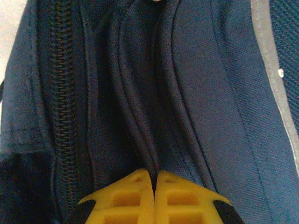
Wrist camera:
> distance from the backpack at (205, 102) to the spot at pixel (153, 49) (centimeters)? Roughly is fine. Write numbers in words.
four centimetres
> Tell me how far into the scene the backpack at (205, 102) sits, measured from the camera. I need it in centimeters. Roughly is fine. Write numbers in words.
ten centimetres
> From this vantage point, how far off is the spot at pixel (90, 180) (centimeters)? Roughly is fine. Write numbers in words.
nine centimetres
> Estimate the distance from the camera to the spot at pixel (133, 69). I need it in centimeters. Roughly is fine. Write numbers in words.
nine centimetres
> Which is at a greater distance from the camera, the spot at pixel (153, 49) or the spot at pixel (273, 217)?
the spot at pixel (273, 217)
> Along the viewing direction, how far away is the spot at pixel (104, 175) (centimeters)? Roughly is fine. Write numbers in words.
ten centimetres
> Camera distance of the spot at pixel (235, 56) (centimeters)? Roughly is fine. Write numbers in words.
eleven centimetres
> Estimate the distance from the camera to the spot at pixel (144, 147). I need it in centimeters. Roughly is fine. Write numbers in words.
nine centimetres
